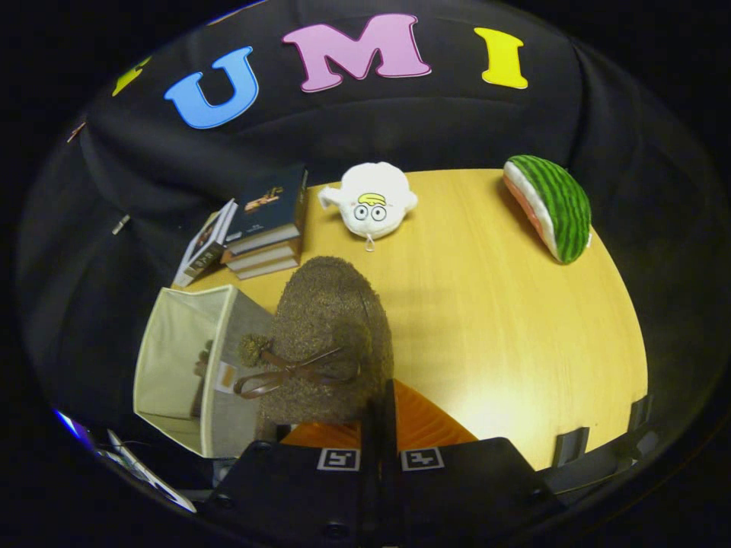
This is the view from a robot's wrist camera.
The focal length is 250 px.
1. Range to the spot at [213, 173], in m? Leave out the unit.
0.712
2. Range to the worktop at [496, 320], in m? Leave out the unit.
0.349
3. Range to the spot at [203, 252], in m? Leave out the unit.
0.500
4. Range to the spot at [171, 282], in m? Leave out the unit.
0.944
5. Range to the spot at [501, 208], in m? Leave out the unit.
0.501
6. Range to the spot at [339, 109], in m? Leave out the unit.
0.566
